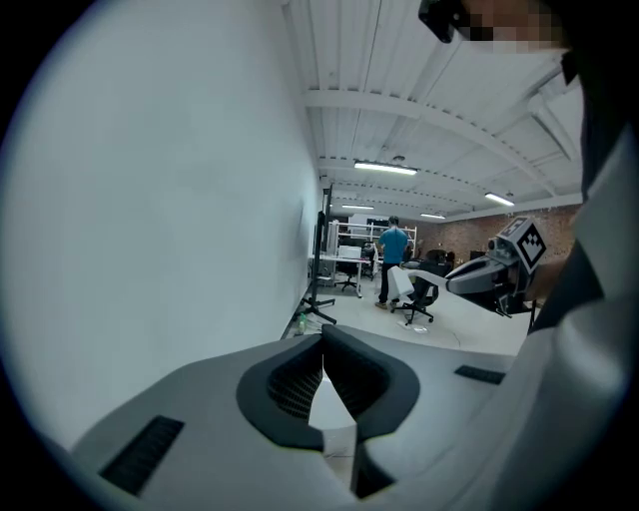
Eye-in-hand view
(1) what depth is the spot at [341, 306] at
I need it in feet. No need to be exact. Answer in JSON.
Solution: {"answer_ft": 8}
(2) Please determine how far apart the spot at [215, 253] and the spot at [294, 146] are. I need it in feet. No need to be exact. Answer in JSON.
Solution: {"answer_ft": 4}
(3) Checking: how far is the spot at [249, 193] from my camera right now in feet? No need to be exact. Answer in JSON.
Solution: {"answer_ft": 2}
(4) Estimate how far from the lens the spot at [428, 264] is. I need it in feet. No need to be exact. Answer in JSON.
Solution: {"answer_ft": 5}
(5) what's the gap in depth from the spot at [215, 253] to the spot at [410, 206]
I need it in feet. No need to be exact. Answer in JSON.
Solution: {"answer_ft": 13}
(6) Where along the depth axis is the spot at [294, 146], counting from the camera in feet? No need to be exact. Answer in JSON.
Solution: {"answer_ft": 4}
